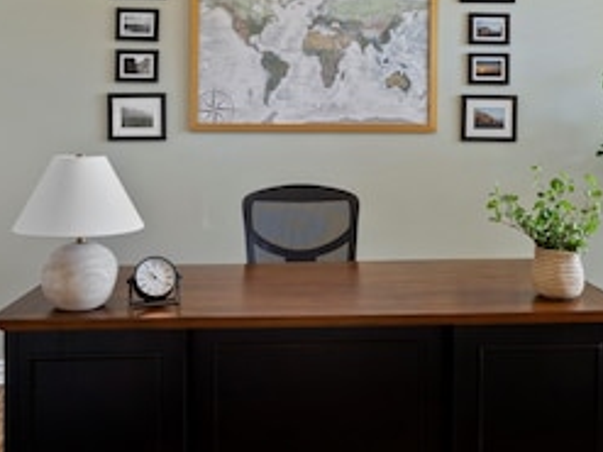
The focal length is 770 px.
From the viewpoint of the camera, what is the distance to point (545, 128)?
3739 mm

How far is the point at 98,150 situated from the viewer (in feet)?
12.3

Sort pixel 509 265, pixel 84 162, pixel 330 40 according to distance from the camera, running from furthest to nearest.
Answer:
pixel 330 40 → pixel 509 265 → pixel 84 162

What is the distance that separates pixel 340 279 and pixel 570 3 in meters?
2.16

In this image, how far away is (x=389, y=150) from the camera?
3745 millimetres

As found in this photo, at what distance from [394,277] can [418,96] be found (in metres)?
1.52

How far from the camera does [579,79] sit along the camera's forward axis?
3.72 metres

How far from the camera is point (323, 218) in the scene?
293 cm

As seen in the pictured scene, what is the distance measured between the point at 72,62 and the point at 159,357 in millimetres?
2114

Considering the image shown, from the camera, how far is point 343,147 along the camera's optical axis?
374 cm

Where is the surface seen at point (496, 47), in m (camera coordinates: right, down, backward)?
(0.97, -0.89, -3.68)

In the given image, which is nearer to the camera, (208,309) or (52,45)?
(208,309)

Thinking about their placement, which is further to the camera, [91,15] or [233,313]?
[91,15]

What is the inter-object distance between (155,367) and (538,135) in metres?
2.44

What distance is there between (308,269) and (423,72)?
153 centimetres

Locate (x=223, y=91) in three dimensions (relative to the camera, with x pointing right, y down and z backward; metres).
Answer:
(-0.37, -0.66, -3.68)

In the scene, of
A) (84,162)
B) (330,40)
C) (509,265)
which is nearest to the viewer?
(84,162)

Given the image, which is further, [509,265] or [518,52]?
[518,52]

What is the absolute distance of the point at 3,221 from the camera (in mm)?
3786

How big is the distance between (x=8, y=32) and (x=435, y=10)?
2.06 metres

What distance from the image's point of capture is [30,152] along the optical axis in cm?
373

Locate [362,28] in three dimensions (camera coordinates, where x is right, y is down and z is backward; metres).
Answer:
(0.30, -0.97, -3.64)

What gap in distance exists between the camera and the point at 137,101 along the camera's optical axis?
369cm
